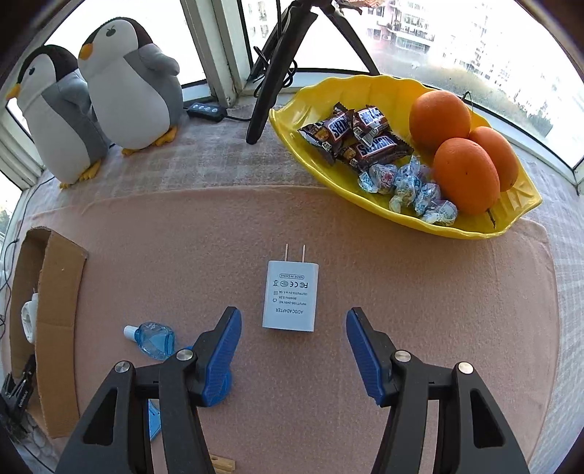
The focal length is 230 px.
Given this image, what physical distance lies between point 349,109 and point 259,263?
0.195m

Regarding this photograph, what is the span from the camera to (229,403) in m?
0.141

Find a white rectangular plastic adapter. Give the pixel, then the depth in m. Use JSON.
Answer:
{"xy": [291, 295], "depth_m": 0.145}

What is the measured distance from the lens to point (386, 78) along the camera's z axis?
0.188 meters

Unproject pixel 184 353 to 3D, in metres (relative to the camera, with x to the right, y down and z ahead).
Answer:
(-0.041, 0.038, 0.073)

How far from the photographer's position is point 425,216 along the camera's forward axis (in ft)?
0.510

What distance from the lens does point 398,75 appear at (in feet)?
0.755

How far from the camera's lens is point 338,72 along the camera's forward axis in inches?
9.56

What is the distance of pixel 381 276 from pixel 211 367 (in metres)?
0.141

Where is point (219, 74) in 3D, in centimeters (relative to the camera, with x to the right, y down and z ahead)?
(-9.3, -22.9, 20.9)

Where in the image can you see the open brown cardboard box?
(60,292)

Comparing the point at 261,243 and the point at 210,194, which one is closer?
the point at 261,243

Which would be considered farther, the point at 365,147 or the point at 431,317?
the point at 365,147

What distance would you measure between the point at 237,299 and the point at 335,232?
0.096 meters

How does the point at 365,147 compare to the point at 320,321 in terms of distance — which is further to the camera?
the point at 365,147

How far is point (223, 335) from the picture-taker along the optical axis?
8.7 centimetres

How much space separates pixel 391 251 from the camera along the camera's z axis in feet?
0.572

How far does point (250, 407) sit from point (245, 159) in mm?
230

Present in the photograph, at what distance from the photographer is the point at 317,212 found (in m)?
0.190
